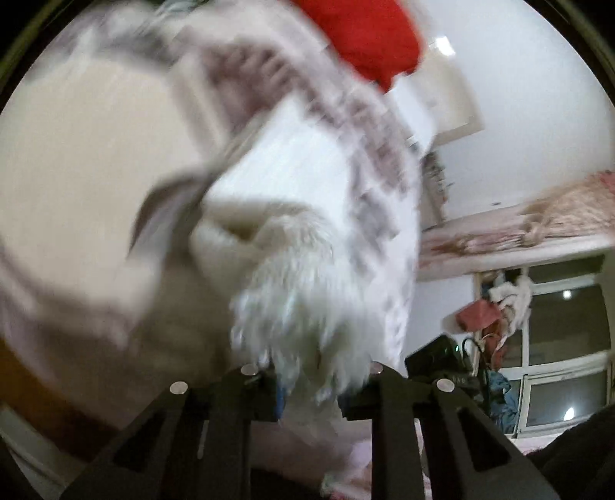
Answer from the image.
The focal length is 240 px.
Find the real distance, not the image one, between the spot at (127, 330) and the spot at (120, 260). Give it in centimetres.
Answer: Approx. 6.7 cm
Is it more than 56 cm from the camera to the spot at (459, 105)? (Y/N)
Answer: Y
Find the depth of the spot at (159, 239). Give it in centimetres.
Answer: Approx. 20.9 cm
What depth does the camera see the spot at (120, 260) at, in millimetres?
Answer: Approx. 171 mm
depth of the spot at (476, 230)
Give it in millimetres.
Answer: Approx. 1370 mm
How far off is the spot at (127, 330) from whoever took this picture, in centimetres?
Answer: Approx. 16.8 cm
